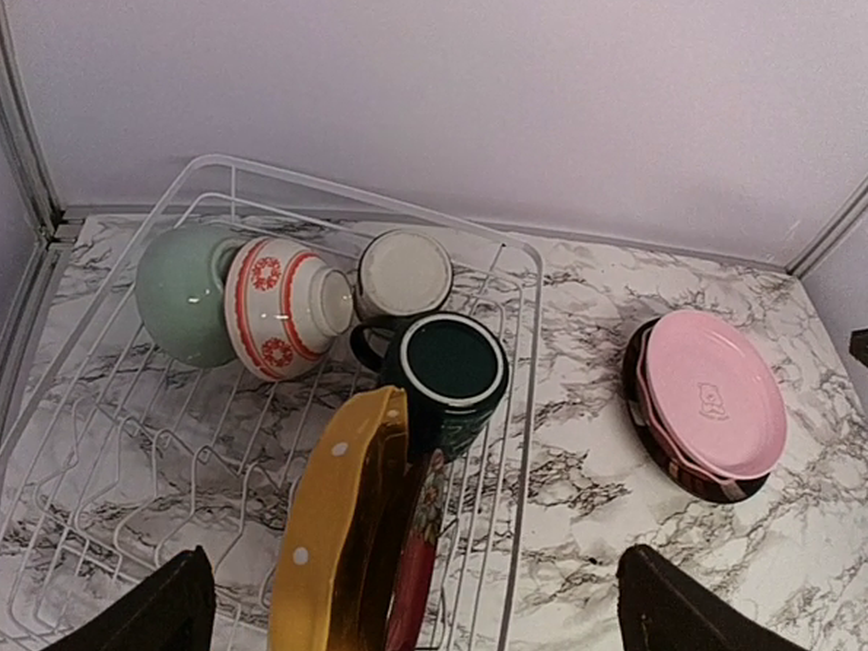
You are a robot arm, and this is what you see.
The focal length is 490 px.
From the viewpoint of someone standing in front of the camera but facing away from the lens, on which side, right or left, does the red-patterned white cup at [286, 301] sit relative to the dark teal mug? left
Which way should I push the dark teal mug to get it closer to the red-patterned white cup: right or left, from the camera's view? left
